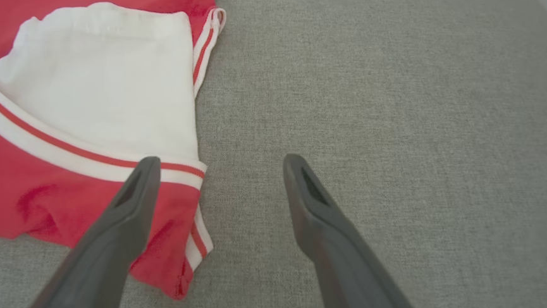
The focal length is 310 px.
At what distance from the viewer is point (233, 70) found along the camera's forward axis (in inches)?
8.15

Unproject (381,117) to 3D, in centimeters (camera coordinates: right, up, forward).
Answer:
(6.6, 2.3, 20.4)

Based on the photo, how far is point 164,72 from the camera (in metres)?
0.19

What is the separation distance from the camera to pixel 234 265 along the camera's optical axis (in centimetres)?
15.5

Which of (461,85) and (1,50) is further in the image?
(461,85)

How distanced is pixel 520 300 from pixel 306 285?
0.355 feet

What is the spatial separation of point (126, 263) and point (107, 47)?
0.17m

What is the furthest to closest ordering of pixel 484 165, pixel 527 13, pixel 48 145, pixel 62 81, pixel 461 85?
pixel 527 13
pixel 461 85
pixel 484 165
pixel 62 81
pixel 48 145

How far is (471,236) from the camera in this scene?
6.97 inches

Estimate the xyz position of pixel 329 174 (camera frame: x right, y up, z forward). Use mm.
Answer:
(31, -12, 181)

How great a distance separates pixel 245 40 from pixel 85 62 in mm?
109

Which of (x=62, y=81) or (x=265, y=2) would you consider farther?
(x=265, y=2)

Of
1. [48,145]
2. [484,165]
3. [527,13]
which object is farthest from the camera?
[527,13]

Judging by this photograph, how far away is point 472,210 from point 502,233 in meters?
0.02

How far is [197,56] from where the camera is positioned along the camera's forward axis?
0.654ft

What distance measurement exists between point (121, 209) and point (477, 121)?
21.8cm

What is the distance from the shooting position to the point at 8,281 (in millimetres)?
137

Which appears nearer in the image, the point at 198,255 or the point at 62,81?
the point at 198,255

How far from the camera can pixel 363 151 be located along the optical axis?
0.19 metres

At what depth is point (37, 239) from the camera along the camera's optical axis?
0.480 ft

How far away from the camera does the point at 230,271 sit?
154 millimetres

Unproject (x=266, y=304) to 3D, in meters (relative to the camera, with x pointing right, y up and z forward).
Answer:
(-0.004, -0.073, 0.150)

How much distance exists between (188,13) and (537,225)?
0.25 metres
